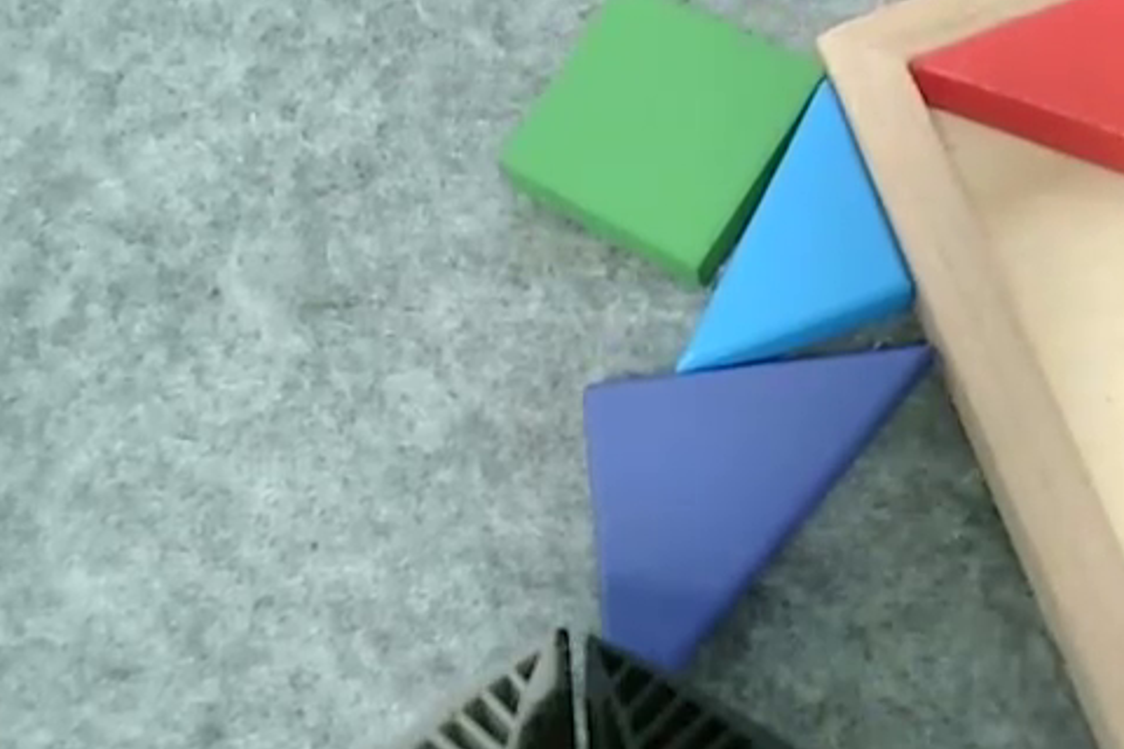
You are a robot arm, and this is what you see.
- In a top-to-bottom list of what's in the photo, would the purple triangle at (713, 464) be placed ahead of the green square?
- no
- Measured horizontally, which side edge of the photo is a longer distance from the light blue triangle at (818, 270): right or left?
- left
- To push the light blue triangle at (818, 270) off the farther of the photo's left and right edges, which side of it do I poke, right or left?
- right
